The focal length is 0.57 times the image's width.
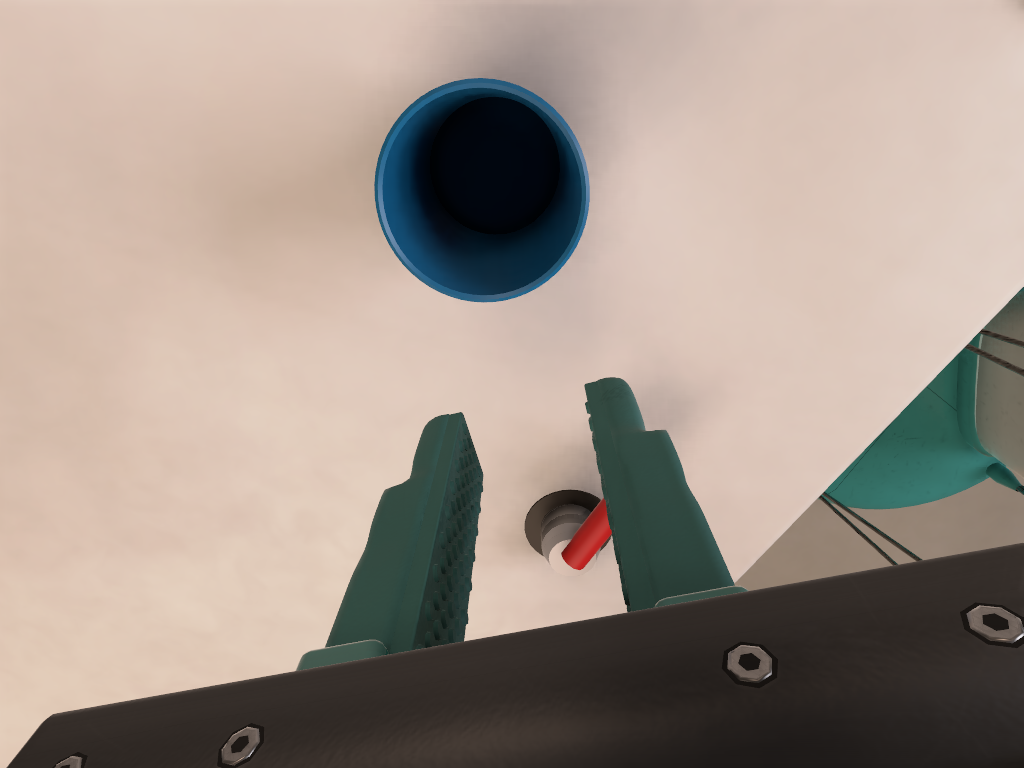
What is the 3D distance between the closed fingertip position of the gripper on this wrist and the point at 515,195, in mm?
168

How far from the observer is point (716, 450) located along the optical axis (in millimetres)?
354

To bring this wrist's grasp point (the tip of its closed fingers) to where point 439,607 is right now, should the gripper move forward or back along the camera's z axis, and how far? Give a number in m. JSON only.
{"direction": "back", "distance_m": 0.055}

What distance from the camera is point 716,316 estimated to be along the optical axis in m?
0.32

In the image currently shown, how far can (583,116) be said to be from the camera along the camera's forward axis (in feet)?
0.92

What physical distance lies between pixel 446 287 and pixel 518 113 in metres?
0.12

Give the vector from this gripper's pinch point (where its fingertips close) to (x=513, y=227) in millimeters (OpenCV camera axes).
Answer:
(-4, -88, 140)

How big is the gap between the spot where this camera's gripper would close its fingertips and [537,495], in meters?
0.22

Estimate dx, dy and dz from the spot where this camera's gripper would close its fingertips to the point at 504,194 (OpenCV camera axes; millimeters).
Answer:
(-9, -102, 133)

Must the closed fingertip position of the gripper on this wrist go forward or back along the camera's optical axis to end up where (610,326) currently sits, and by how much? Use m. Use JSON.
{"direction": "forward", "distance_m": 0.170}

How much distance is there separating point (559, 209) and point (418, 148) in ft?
0.20

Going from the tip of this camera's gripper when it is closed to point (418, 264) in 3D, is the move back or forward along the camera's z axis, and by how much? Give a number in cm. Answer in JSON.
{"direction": "forward", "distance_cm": 5.1}

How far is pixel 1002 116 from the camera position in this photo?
277 millimetres

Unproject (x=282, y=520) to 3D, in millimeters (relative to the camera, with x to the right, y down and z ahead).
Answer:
(-146, 87, 380)

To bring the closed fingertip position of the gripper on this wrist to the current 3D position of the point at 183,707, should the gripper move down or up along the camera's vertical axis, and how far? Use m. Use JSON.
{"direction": "down", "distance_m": 0.024}

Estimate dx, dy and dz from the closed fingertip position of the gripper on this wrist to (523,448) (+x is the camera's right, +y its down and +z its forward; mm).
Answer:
(2, 26, 203)

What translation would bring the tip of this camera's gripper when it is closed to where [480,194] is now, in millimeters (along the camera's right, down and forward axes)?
(-20, -102, 133)

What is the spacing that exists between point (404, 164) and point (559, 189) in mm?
80

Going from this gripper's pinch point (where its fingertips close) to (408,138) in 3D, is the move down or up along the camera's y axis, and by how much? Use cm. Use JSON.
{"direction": "up", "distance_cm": 9.6}

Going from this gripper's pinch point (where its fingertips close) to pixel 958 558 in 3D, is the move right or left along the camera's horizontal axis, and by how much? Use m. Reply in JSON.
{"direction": "right", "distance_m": 0.038}
